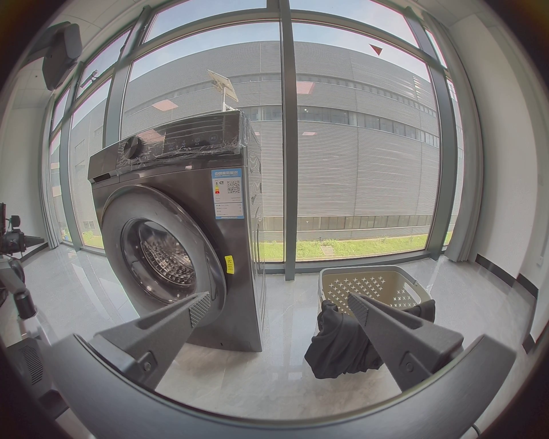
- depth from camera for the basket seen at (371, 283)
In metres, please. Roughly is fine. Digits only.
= 0.53
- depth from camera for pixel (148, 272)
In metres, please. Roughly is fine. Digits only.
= 0.43
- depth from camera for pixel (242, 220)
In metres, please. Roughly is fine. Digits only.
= 0.32
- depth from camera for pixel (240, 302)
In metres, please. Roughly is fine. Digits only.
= 0.40
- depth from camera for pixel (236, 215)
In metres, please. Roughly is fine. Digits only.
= 0.32
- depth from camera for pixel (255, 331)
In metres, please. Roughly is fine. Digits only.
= 0.44
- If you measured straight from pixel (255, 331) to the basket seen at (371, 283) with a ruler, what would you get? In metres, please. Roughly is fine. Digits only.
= 0.50
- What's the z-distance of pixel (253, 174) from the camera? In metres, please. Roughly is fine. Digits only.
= 0.40
